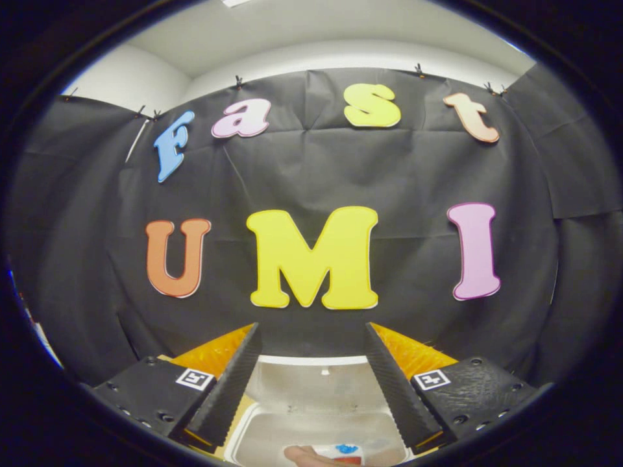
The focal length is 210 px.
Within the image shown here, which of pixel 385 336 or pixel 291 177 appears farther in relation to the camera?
pixel 291 177

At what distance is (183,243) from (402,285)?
0.671 metres

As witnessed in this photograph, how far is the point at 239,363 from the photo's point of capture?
3.62 inches

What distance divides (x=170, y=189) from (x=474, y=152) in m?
1.057

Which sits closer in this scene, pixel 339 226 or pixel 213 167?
pixel 339 226

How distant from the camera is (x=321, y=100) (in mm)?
570

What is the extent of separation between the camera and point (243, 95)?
2.092ft

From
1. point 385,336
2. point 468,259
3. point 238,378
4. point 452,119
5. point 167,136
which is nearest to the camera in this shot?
point 238,378

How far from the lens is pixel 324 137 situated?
1.842 ft

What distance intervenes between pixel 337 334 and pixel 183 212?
0.651 m

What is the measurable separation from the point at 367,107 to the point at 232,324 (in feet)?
2.895

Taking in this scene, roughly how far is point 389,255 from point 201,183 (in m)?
0.633

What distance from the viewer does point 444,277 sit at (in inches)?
17.71

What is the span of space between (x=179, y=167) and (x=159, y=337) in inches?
30.30

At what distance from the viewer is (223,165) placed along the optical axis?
0.604 meters

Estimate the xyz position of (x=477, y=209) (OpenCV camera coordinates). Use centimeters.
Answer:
(46.2, -8.3, 43.7)

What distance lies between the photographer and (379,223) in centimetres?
51.1

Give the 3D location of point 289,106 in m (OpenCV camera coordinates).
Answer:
(-0.078, -0.504, 0.593)

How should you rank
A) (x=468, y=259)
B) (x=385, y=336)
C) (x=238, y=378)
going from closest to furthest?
(x=238, y=378) → (x=385, y=336) → (x=468, y=259)

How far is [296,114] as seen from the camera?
58.6 cm

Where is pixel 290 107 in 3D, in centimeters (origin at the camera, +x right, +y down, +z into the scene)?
(-7.5, -49.5, 59.3)

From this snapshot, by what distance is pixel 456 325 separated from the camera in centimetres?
42.8

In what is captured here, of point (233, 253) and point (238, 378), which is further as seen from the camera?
point (233, 253)
